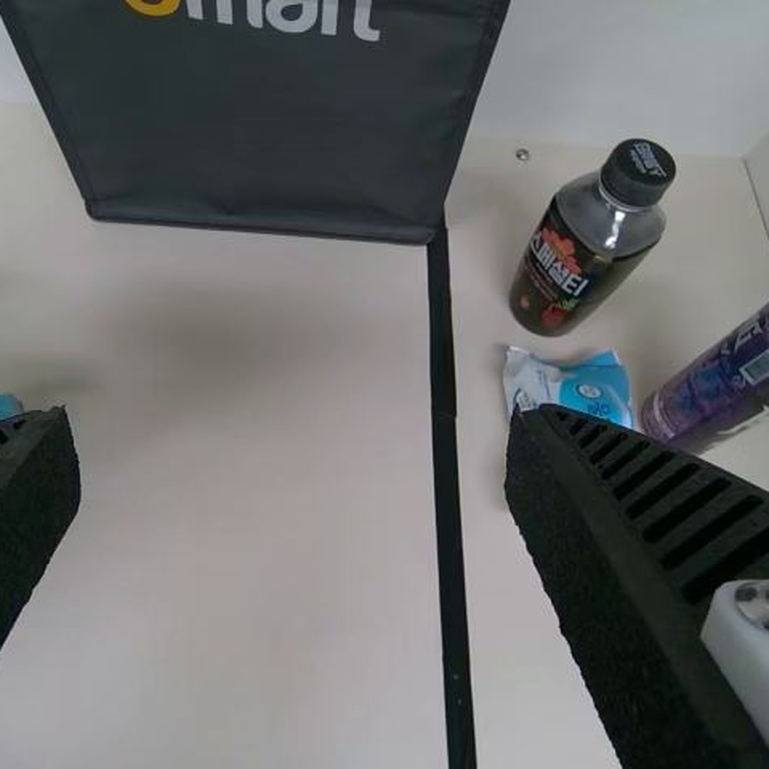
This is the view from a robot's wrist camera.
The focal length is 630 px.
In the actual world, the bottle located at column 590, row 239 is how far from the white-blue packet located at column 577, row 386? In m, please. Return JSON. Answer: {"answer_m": 0.098}
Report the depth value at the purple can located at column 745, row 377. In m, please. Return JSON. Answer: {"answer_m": 0.379}
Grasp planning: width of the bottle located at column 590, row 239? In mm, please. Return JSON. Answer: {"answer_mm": 73}
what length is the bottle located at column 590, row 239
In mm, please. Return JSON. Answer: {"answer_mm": 161}
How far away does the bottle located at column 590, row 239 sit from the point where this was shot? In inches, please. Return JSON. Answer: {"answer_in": 16.1}
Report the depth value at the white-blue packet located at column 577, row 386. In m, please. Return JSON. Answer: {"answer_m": 0.429}
